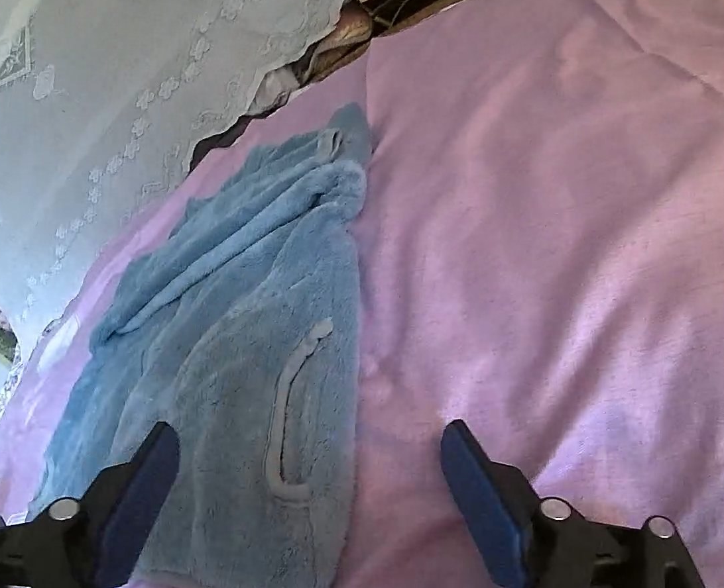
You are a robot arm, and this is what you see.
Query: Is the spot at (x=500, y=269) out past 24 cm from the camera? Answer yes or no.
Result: No
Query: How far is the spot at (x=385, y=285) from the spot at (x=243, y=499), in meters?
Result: 0.111 m
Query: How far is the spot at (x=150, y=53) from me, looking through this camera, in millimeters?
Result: 612 mm
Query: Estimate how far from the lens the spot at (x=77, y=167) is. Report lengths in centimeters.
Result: 74.6 cm
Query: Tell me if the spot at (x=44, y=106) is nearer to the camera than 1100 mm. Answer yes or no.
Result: Yes
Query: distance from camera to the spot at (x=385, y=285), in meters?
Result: 0.187 m
